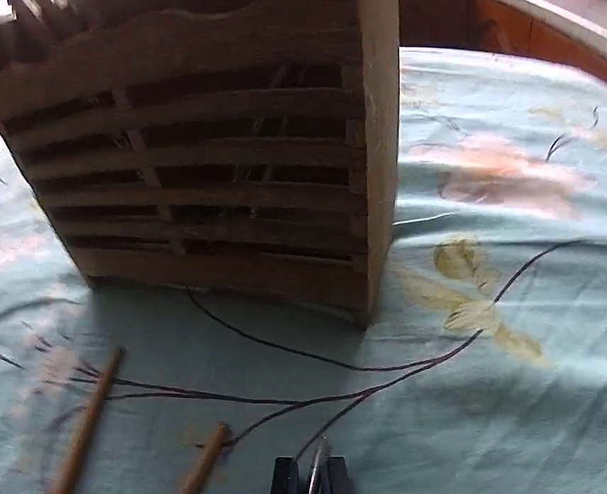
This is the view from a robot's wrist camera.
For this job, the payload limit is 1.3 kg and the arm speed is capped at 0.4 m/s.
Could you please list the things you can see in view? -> There is a brown slatted wooden object, two thin wooden sticks and a light blue floral cloth.
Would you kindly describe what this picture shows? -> A slatted wooden object stands on a pale blue cloth with a flower and branch pattern, with two wooden sticks lying in front of it.
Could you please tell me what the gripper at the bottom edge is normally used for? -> Grasping and holding objects.
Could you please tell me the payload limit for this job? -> 1.3 kg.
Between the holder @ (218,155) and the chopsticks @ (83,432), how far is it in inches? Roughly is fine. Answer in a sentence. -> The holder @ (218,155) lies at a distance from the chopsticks @ (83,432) of about 4 inches.
